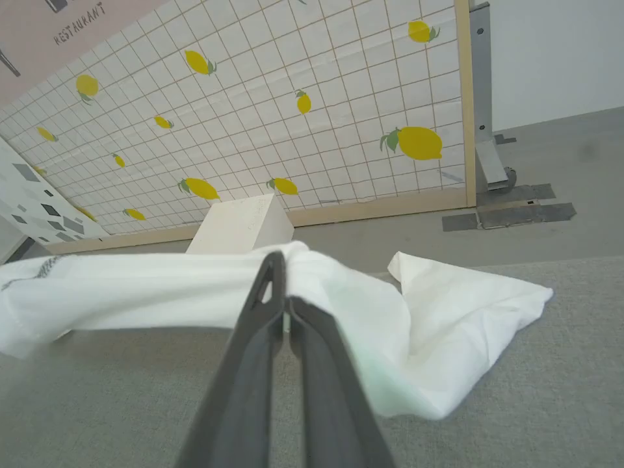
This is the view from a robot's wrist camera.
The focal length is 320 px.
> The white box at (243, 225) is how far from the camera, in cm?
81.8 cm
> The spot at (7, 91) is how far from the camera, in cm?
75.2 cm
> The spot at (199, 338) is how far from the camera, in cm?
31.6 cm
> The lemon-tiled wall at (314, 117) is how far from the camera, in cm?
68.8 cm
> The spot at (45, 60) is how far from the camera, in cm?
67.2 cm
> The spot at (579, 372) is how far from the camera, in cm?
20.2 cm
